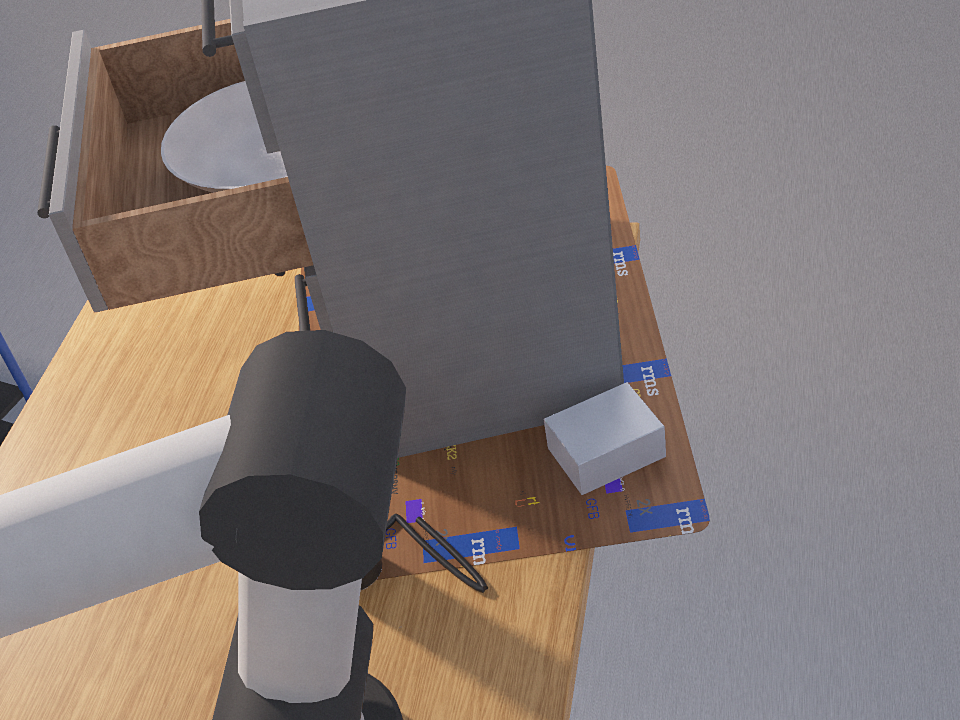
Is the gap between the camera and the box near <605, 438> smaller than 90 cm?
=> No.
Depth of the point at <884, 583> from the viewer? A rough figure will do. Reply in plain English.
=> The distance from the camera to the point at <884, 583> is 207 cm.
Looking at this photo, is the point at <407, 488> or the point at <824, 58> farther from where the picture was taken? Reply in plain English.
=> Seen from the camera, of the point at <407, 488> and the point at <824, 58> the further one is the point at <824, 58>.
